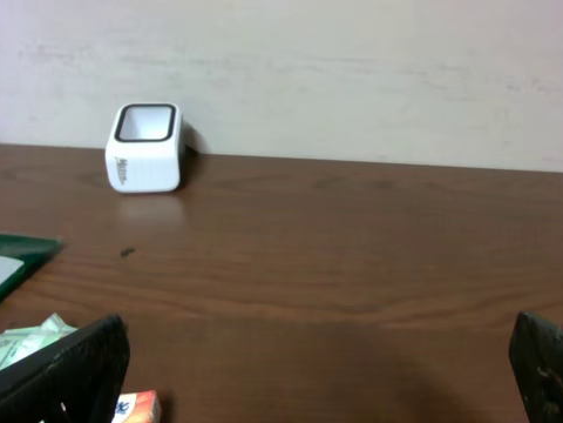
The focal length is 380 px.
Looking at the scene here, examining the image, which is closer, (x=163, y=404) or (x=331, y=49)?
(x=163, y=404)

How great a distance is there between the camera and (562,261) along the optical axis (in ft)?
1.278

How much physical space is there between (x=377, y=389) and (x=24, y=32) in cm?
64.5

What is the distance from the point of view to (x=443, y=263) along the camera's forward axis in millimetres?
389

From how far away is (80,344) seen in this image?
8.2 centimetres

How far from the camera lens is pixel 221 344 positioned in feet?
0.998

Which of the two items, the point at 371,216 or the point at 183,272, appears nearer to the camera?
the point at 183,272

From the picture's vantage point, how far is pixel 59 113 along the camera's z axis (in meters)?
0.621

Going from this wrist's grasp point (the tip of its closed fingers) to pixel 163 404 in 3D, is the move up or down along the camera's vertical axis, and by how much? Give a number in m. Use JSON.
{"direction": "down", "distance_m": 0.095}

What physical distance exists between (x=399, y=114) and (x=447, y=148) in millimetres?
99

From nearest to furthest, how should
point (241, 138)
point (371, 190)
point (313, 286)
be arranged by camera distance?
point (313, 286)
point (371, 190)
point (241, 138)

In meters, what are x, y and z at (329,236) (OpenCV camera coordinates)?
(0.055, 0.029, 0.432)

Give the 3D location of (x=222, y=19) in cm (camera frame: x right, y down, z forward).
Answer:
(-8.0, -26.2, 52.4)

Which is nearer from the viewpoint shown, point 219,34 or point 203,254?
point 203,254

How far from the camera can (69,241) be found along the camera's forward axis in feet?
1.391

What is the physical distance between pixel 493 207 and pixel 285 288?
0.319m

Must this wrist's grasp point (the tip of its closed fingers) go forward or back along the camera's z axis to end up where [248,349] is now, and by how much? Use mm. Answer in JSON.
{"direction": "forward", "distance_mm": 206}

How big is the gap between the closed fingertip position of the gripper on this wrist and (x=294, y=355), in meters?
0.214

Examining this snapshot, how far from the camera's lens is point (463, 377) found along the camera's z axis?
274 mm

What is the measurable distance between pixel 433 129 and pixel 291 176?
232 mm

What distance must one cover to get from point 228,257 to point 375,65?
345 millimetres

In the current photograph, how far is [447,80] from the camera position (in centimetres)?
53.0

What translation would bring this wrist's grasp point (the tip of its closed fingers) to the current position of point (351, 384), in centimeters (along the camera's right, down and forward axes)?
(4.3, 9.1, 17.7)

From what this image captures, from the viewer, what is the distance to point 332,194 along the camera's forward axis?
1.703 feet

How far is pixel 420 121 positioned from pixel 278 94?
0.220 m

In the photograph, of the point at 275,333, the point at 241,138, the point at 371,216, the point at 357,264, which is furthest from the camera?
the point at 241,138

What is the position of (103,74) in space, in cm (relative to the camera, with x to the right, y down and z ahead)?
(-26.1, -20.2, 58.2)
